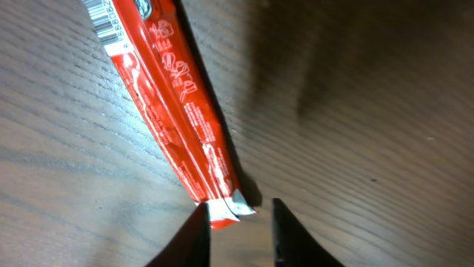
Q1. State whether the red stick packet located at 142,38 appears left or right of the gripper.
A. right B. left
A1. B

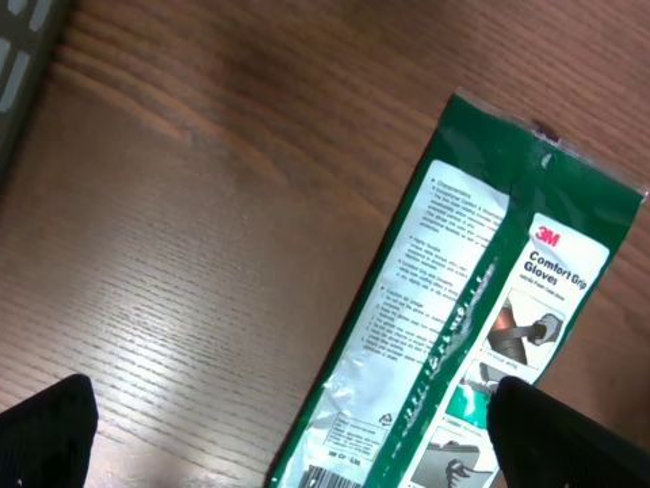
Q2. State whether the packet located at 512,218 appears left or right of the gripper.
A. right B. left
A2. A

